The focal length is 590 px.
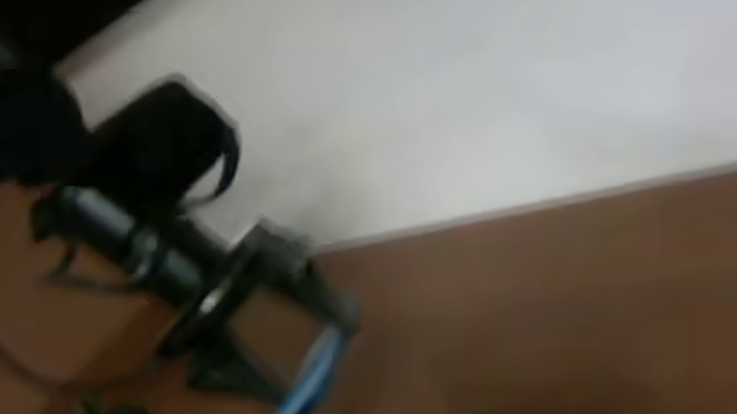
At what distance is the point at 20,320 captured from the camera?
37.26 inches

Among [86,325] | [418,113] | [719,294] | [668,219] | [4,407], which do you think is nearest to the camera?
[719,294]

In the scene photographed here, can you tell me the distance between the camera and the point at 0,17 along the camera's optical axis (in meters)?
0.900

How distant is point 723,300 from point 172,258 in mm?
385

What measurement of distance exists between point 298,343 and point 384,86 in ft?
0.996

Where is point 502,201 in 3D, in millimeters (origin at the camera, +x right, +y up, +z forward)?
(158, 6, 681)

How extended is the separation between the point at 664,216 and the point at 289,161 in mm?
479

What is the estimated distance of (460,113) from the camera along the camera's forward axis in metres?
0.632

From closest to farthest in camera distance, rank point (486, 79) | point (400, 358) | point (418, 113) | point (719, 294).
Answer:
point (719, 294)
point (400, 358)
point (486, 79)
point (418, 113)

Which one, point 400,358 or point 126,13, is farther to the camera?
point 126,13

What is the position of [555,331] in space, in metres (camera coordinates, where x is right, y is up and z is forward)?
(0.155, -0.102, 0.471)

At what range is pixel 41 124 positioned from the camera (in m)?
0.364

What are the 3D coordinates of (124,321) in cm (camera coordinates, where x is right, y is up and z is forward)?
(-40.6, -19.5, 105.1)

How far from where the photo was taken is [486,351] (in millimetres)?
499

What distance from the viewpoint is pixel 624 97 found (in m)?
0.535

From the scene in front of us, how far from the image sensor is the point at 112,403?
32.01 inches

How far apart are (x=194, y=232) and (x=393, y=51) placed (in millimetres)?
314

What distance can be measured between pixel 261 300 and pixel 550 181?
1.398 ft

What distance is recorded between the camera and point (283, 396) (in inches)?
17.08

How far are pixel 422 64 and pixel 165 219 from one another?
324 millimetres

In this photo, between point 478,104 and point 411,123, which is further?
point 411,123

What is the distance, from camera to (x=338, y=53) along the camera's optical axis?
0.661 meters

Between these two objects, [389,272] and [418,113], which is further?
[389,272]
